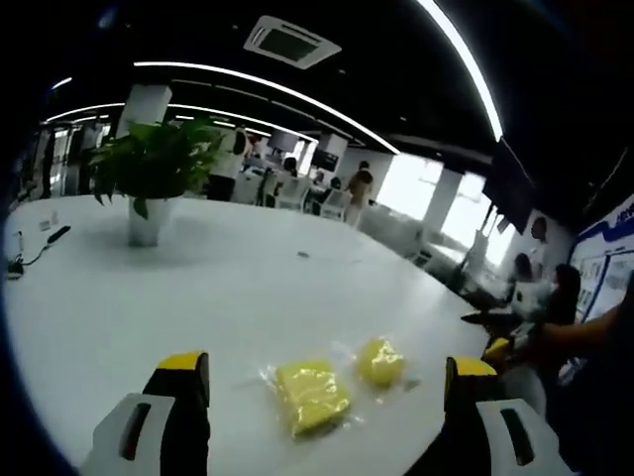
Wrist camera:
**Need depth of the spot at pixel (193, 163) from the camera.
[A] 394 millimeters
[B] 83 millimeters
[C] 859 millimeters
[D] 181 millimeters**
A

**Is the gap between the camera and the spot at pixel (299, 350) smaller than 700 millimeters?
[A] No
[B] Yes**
B

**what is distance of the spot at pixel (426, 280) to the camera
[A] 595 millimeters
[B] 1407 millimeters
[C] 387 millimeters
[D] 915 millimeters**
D

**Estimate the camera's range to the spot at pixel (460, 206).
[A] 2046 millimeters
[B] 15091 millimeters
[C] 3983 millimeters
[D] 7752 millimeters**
C

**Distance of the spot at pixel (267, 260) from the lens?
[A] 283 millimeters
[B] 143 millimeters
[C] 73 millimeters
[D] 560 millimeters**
D

